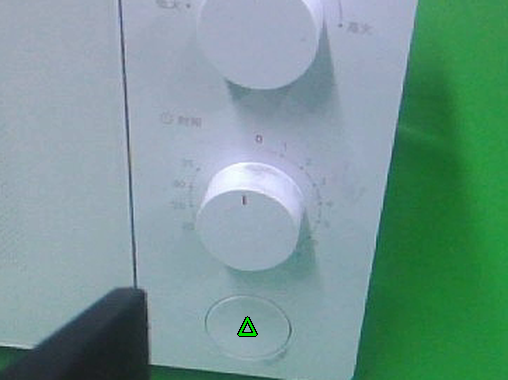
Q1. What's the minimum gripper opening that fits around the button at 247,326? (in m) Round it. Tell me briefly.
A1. 0.03 meters, roughly.

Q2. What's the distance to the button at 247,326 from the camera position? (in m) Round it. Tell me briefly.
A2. I'd say 0.28 meters.

